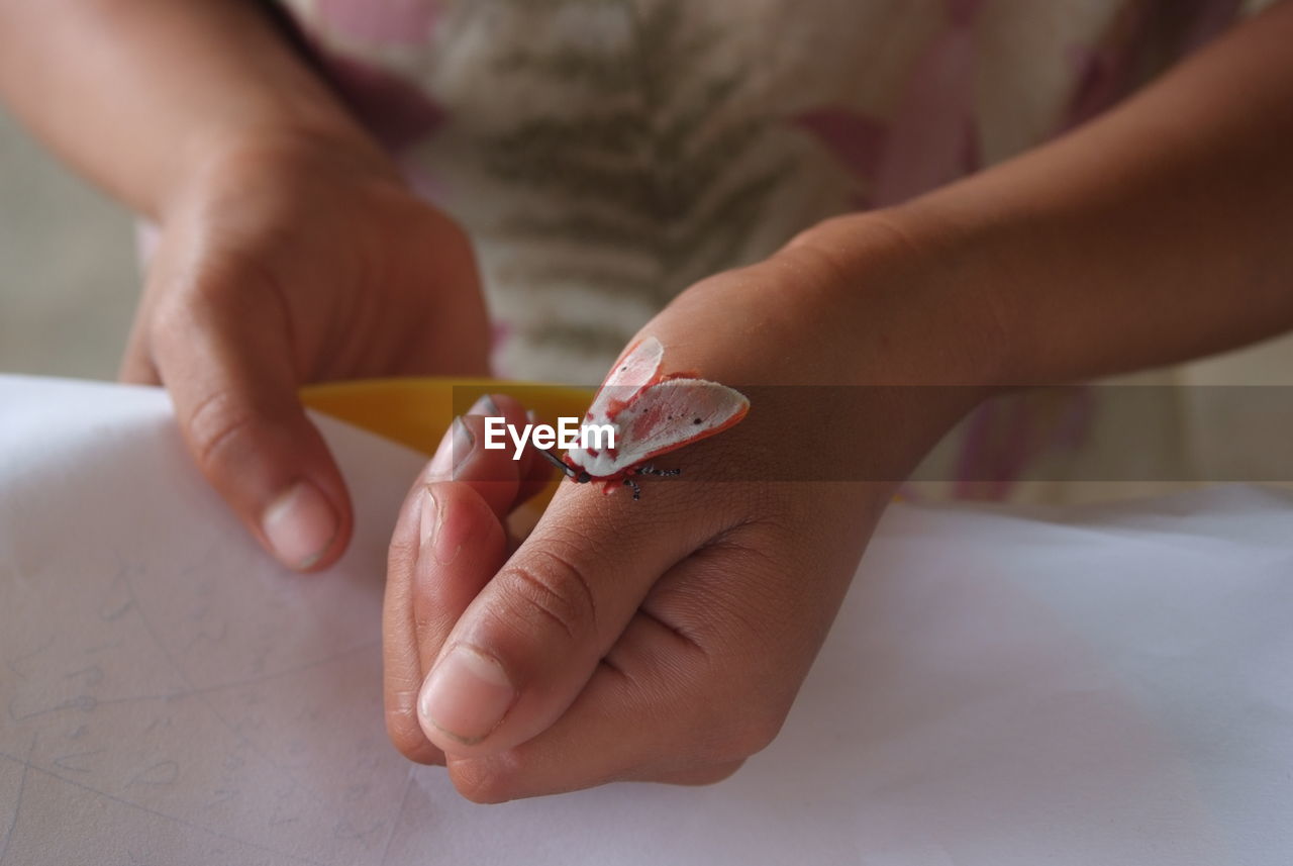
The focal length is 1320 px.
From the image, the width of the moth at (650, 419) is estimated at 23 mm.
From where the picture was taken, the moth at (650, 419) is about 245 mm away.
